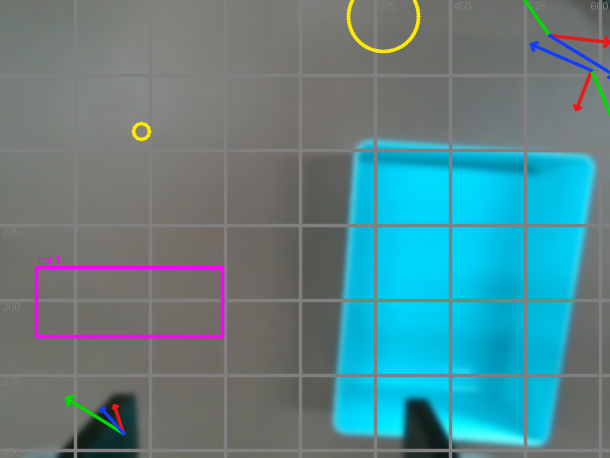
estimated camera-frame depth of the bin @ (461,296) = 578mm
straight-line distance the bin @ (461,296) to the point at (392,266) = 98mm
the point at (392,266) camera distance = 575mm
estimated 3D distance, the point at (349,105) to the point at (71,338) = 467mm
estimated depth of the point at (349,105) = 546mm
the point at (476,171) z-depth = 553mm
